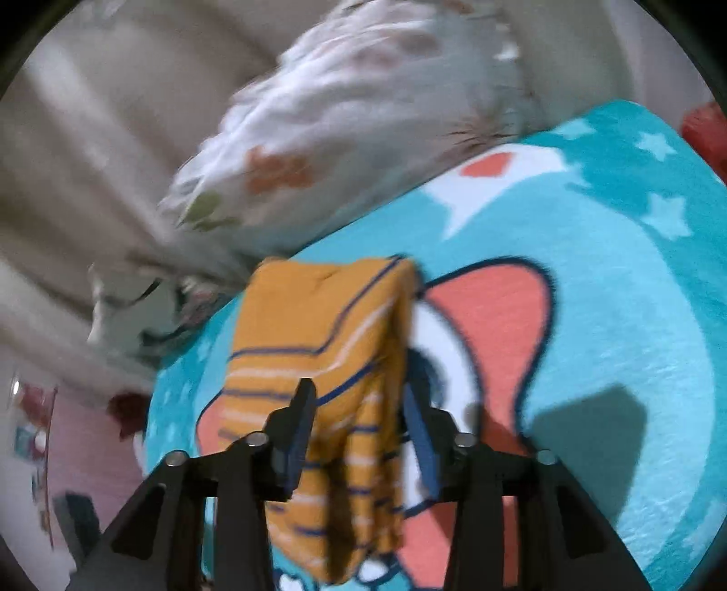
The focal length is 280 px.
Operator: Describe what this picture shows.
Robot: A black two-fingered gripper is positioned over a striped orange-yellow piece of clothing lying on a bright blue cartoon-print sheet, with a floral pillow behind it.
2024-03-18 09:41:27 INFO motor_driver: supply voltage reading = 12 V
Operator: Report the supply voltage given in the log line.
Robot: The supply voltage reading is 12 V.
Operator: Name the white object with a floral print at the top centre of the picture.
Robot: A pillow
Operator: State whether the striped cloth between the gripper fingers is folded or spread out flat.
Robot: Folded
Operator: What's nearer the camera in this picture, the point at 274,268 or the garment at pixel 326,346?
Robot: the garment at pixel 326,346
